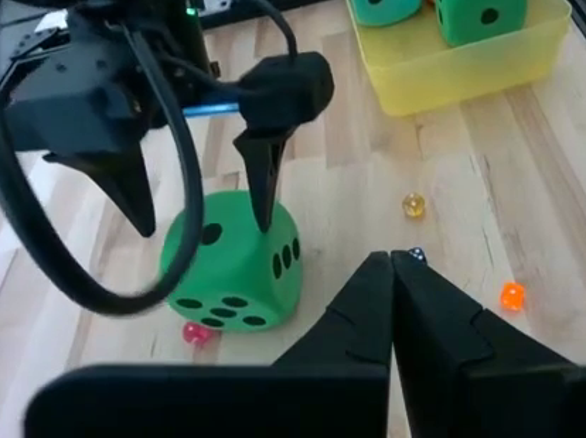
Is the claim 'the translucent yellow bin at (428, 75) is not on the left side of the photo' correct?
Answer: yes
In the picture, is moving to the translucent yellow bin at (428, 75) from the centre a move towards or away from the right edge?
Answer: towards
Which vertical line of a 3x3 composition grid lies closer to the orange-red die at (513, 290): left or right?
Answer: right
If a conveyor moved the orange-red die at (513, 290) sideways until it reached the gripper, would it carry the orange-red die at (513, 290) left or right in the camera image?
Answer: left
